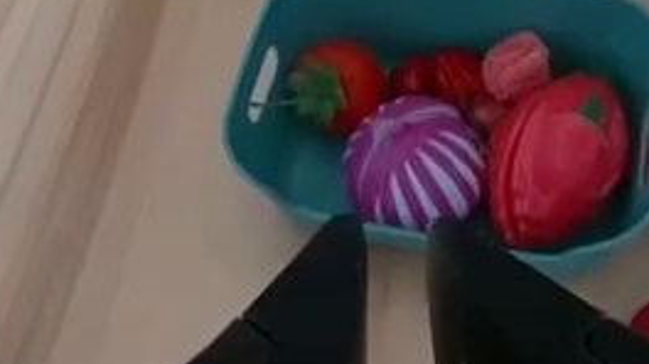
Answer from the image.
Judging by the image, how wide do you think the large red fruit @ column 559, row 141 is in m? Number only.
0.050

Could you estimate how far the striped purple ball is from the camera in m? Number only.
0.296

